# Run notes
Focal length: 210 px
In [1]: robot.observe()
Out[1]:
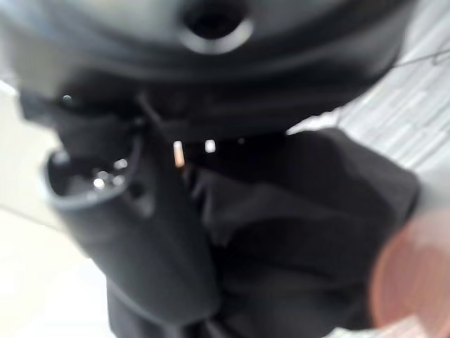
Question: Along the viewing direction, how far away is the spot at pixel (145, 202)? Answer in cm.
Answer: 7.2 centimetres.

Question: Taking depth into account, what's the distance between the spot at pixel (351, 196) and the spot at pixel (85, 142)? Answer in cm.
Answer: 11.1 centimetres.

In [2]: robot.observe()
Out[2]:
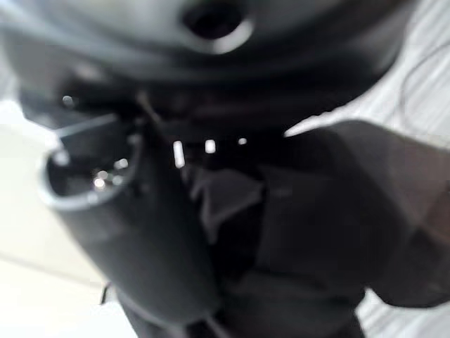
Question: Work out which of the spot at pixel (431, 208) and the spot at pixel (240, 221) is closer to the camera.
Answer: The spot at pixel (240, 221).

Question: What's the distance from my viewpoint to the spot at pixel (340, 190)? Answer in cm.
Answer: 10.7 centimetres.

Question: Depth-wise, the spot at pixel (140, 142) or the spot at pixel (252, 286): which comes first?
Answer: The spot at pixel (140, 142).

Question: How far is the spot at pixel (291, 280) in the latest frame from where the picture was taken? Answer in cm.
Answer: 9.9 centimetres.

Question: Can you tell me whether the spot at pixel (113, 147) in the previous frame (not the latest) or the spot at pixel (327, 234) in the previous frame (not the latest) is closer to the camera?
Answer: The spot at pixel (113, 147) in the previous frame (not the latest).

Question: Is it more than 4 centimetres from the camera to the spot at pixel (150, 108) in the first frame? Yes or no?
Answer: Yes.

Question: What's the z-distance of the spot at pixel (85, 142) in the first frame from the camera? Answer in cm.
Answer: 6.7 centimetres.

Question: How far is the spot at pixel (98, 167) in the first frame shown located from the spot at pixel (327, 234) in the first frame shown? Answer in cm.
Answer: 10.0 centimetres.

